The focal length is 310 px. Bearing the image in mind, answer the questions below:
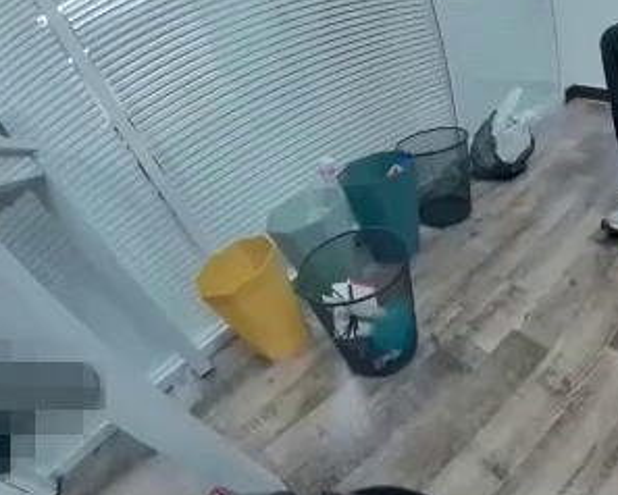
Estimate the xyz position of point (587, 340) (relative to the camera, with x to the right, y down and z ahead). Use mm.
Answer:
(612, 160, 537)

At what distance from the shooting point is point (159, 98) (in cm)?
73.6

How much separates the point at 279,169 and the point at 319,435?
72.3 cm

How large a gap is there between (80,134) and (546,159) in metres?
1.59

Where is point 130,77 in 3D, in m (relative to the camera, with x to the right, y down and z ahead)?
(-0.407, -0.418, 0.690)

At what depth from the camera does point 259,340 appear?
2.557ft

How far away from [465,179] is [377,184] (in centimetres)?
38.5

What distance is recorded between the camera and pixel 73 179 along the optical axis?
2.232 ft

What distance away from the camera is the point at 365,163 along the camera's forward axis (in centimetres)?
100.7

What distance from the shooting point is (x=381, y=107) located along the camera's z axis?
1060 millimetres

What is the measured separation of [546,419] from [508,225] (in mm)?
647

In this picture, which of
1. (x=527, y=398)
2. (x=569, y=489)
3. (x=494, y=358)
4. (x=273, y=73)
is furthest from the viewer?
(x=273, y=73)

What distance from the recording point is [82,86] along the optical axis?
0.65 m

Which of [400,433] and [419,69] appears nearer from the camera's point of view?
[400,433]

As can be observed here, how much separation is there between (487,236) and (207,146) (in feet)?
2.76

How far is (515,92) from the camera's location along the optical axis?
1.08 m

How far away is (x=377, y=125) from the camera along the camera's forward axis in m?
1.07

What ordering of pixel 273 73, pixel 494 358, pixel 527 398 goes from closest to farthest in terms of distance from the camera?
pixel 527 398 → pixel 494 358 → pixel 273 73

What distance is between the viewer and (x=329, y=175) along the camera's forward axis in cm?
82.1

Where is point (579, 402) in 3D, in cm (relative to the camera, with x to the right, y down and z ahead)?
(52.8, 25.9, 44.2)

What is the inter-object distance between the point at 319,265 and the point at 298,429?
38.0 cm

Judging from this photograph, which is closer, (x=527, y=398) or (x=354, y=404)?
(x=527, y=398)
